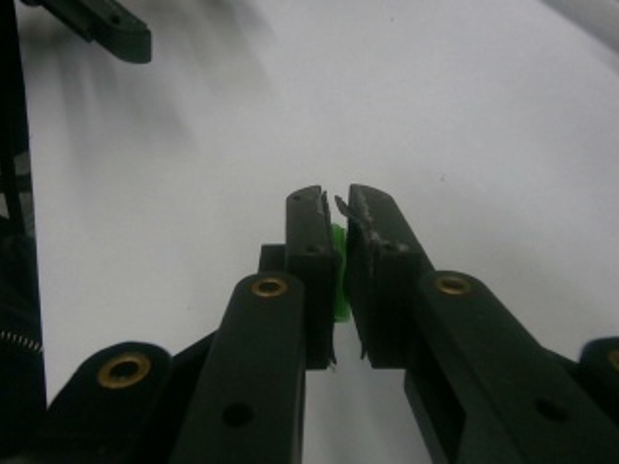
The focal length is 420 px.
Question: What's the camera depth reading for pixel x=219, y=74? A rough figure will do. Say it as you would aloud.
Answer: twenty centimetres

Question: Is pixel x=26, y=55 out past 50 centimetres from the camera?
Answer: no

Question: If I'm looking through this camera, how far away is pixel x=186, y=258? A rough figure will do. Say it as you would aloud.
Answer: sixteen centimetres

